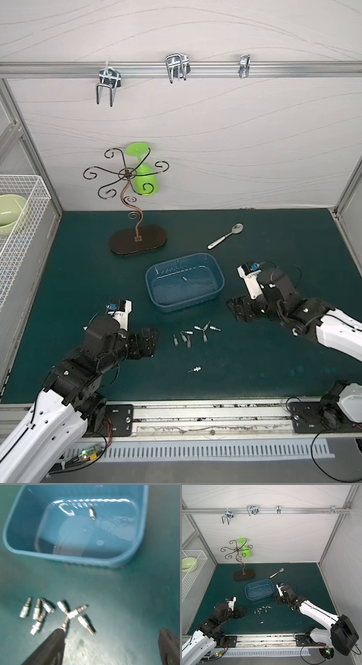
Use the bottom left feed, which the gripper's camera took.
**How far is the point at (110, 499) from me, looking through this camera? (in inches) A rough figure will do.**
Somewhere near 11 in.

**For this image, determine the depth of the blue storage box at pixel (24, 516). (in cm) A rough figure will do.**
Somewhere near 28 cm.

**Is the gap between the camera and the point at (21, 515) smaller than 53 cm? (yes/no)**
Yes.

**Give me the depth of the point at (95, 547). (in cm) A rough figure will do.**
Close to 26 cm.

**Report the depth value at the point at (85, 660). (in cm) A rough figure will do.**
Approximately 22 cm.

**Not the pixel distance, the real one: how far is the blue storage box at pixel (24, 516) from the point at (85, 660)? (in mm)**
They're about 278 mm apart.

